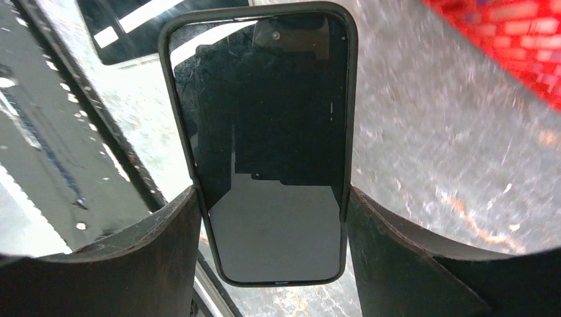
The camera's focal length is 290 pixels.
(1) Find the distance between point x=77, y=47 and the camera.
A. 26.2 centimetres
B. 54.1 centimetres
C. 231.1 centimetres
D. 111.8 centimetres
Solution: A
(2) What's the depth of the black case near x=261, y=145 in this frame?
A. 6.9 centimetres
B. 3.7 centimetres
C. 12.6 centimetres
Solution: C
(3) Can you tell if point x=23, y=17 is closer to the camera than point x=417, y=300?
A. No
B. Yes
Solution: A
(4) Pick the farther one: point x=341, y=155 or point x=477, y=137.
A. point x=477, y=137
B. point x=341, y=155
Solution: A
(5) What's the distance to point x=77, y=177 from the camera position?
A. 64.6 centimetres
B. 13.9 centimetres
C. 6.5 centimetres
D. 30.0 centimetres
Solution: D
(6) how far point x=23, y=17 from the black case near x=261, y=145
A. 28.7 centimetres
B. 54.3 centimetres
Solution: A
